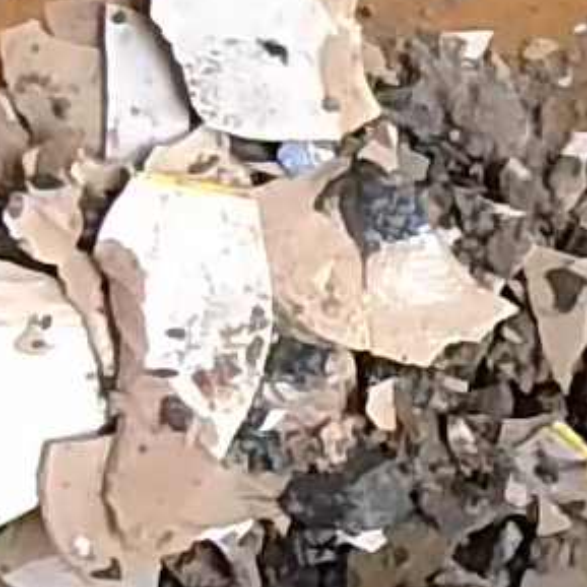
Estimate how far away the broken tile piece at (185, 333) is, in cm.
38.7
